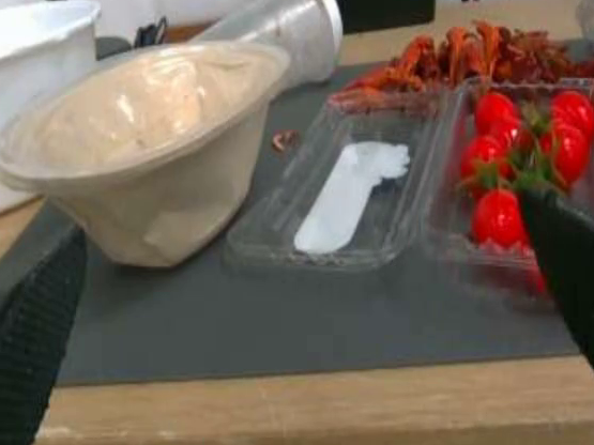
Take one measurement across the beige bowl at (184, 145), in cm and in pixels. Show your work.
Real size ≈ 12.9 cm
Endpoints: (88, 77), (247, 190)
Size in pixels = √((247 − 88)² + (190 − 77)²) = 195 px
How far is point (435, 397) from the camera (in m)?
0.198
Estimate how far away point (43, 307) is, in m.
0.099
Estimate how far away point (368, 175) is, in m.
0.340
